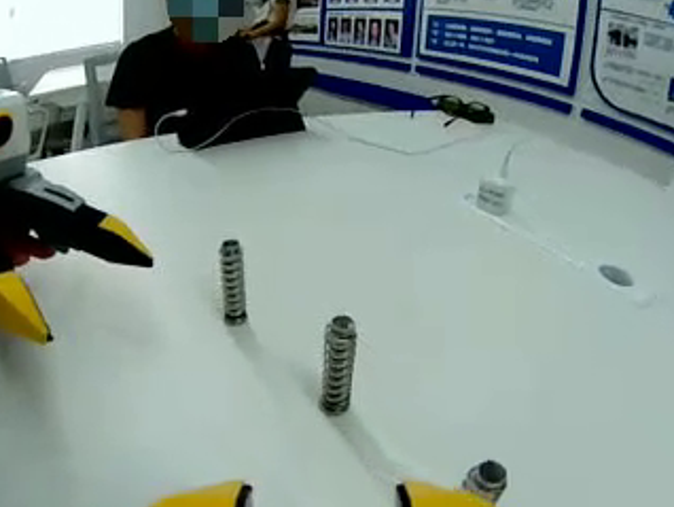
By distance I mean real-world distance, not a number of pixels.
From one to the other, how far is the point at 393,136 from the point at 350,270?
490 millimetres

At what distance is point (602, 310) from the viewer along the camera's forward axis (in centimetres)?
33.4

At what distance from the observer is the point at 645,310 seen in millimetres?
338

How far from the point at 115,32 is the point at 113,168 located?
423.9 centimetres

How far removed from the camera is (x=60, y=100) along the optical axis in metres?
1.65

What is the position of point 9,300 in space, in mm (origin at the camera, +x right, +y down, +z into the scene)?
(-170, 22, 187)

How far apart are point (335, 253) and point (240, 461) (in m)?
0.22

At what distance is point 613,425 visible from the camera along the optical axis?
22.2cm

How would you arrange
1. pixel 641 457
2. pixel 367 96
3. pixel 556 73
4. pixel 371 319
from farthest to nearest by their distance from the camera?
pixel 367 96 > pixel 556 73 > pixel 371 319 > pixel 641 457

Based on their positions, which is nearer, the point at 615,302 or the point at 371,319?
the point at 371,319

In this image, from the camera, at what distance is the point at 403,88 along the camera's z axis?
9.823 feet

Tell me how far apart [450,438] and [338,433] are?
0.06 meters

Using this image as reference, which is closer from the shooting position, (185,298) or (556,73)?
(185,298)

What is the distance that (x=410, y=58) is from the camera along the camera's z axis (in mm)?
2848

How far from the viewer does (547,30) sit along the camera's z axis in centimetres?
193.4

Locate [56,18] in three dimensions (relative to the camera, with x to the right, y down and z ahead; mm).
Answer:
(-2691, -2339, 3277)

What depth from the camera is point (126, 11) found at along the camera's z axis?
12.065ft

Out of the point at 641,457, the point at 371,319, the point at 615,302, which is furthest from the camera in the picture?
the point at 615,302

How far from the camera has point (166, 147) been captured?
67.6cm

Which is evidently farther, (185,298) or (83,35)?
(83,35)

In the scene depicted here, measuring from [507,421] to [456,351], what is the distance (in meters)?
0.06

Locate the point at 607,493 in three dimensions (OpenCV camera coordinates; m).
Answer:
(0.144, 0.123, 0.179)

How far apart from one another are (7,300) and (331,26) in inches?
151.35
